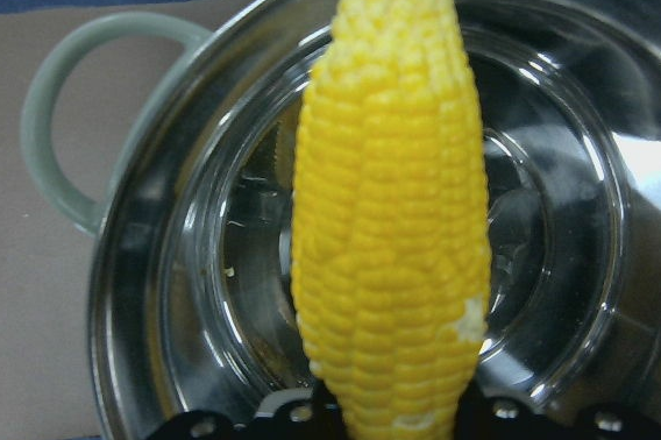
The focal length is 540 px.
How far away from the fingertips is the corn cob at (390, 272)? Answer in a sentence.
That's about 60 millimeters.
